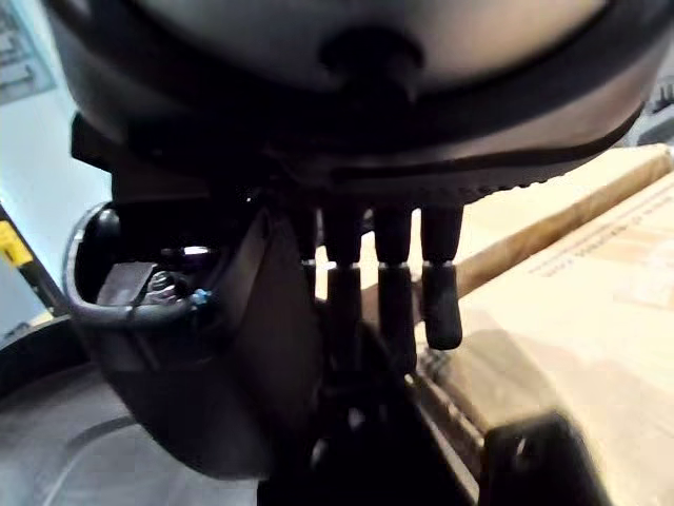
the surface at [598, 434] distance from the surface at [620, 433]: 0.5 cm
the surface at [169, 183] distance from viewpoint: 6.0 cm
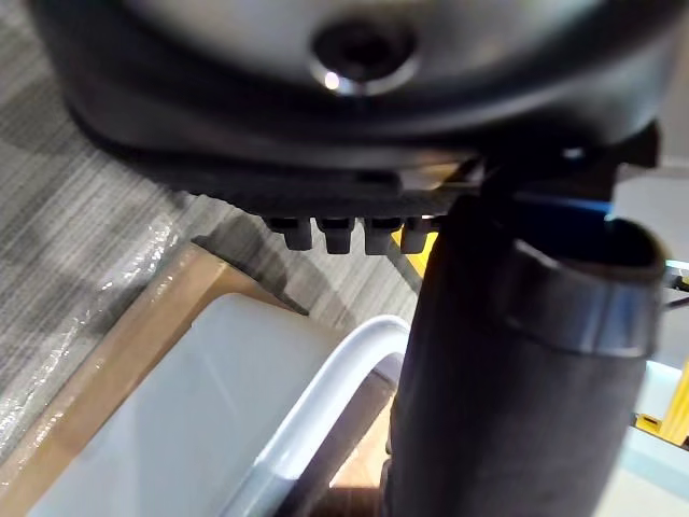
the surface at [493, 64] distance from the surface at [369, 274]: 99.2 cm
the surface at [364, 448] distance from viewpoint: 25.3 cm
